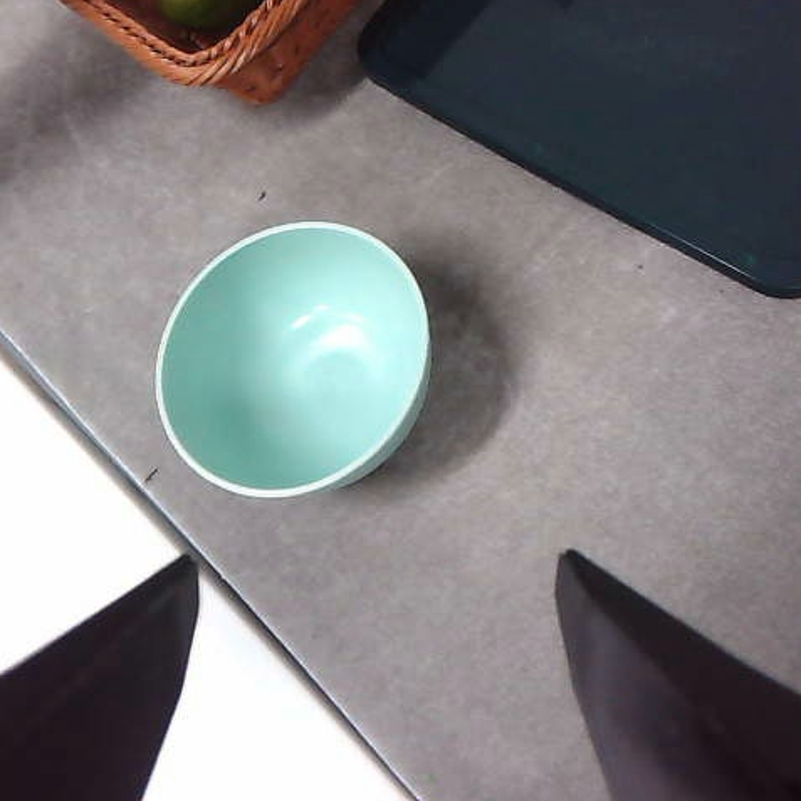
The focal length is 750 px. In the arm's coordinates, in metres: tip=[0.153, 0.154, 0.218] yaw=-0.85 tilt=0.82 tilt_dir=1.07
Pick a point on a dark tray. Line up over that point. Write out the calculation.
Dark tray: at (697, 113)
Spot straight below the gripper: (544, 652)
Offset right in the picture ≈ 0.087 m
Offset up in the picture ≈ 0.227 m
Picture right, in the arm's axes = (cos(yaw), sin(yaw)) = (cos(-0.85), sin(-0.85)) = (0.660, -0.751)
Picture up, in the arm's axes = (-sin(yaw), cos(yaw)) = (0.751, 0.660)
Move = offset right * picture right + offset up * picture up = 0.087 * (0.660, -0.751) + 0.227 * (0.751, 0.660) = (0.228, 0.084) m
Goal = tip + move = (0.153, 0.154) + (0.228, 0.084) = (0.381, 0.238) m
Distance to move = sqrt(0.228^2 + 0.084^2) = 0.243 m
Lined up before the move (within 0.02 m)? 0.243 >= 0.02, so no
